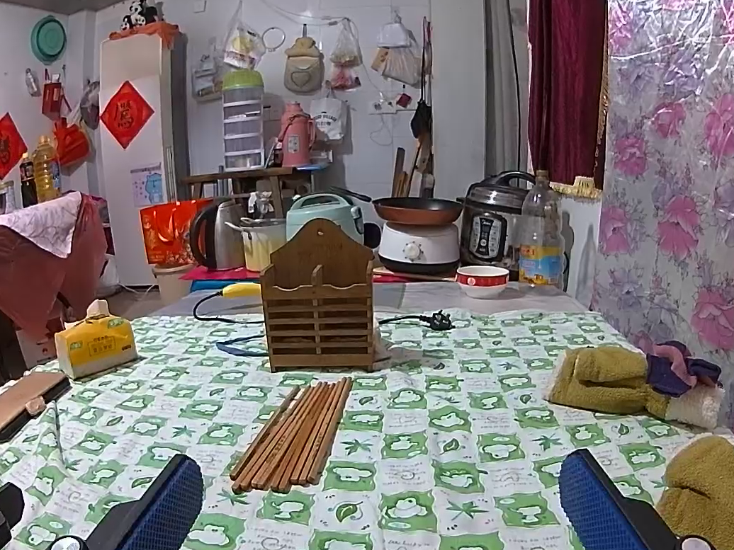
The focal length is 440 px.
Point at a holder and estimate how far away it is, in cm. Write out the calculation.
Pixel: (320, 305)
Edge pixels: (262, 301), (372, 291)
Size in pixels = sqrt((372 - 262)^2 + (301 - 291)^2) = 110 px
Physical size: about 14.6 cm
Distance from the camera = focal length * physical size / size in pixels = 440 * 14.6 / 110 = 58.4 cm
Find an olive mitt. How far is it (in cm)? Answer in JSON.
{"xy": [730, 503], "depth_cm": 22.5}
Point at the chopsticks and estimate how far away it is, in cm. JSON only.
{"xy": [297, 436], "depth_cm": 41.8}
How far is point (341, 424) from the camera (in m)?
0.45
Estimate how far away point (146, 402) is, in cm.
47.8
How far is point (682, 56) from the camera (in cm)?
45.9
